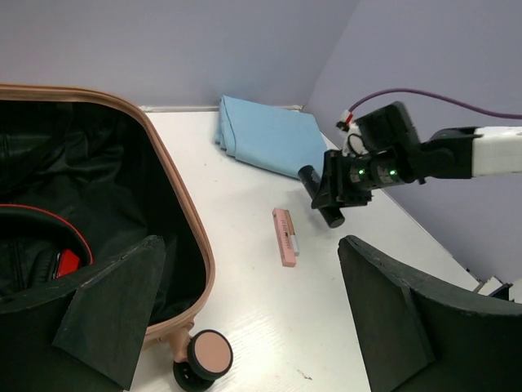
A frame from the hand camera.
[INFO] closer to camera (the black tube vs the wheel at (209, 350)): wheel
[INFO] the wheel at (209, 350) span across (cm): 5.2
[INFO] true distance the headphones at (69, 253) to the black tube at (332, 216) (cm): 41.3
